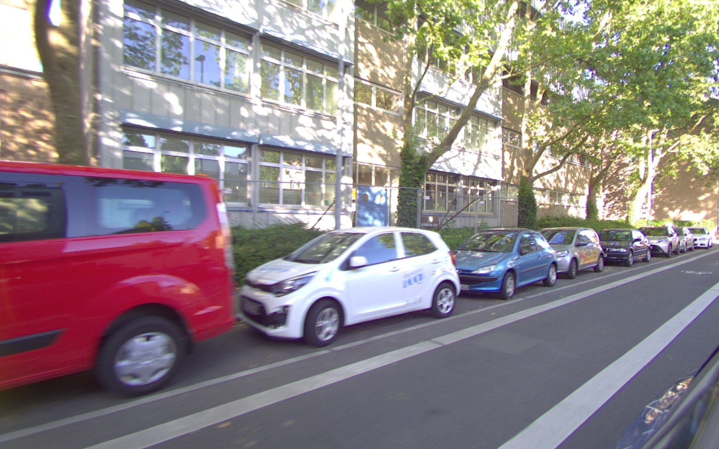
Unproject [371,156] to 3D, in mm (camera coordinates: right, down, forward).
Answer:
(579, -3092, 17820)

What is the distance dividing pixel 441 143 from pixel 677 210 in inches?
1535

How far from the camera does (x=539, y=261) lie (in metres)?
8.74

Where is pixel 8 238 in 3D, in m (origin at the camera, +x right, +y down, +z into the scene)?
(-2.59, 0.10, 2.75)

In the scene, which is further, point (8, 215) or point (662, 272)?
point (662, 272)

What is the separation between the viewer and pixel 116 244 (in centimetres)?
323

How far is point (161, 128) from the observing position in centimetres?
1126

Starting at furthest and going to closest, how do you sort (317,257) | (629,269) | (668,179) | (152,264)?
(668,179) > (629,269) > (317,257) > (152,264)

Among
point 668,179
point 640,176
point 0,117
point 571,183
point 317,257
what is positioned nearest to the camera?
point 317,257

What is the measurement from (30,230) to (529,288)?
9010 mm

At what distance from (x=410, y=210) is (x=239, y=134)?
6.41m

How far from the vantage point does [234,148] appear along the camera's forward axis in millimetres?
13176

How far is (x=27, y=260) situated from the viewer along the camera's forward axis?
282 centimetres

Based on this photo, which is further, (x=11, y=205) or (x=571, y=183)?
(x=571, y=183)

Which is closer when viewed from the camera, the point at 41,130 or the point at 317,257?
the point at 317,257

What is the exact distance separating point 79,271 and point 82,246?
7.8 inches

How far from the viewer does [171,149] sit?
11.7m

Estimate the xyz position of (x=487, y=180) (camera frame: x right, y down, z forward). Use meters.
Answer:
(8.10, -2.72, 23.90)

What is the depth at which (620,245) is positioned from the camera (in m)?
14.3

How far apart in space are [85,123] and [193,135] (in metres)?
4.91

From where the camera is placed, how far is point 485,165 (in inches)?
916

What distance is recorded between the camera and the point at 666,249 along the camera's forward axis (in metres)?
18.3

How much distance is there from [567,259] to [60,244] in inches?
448
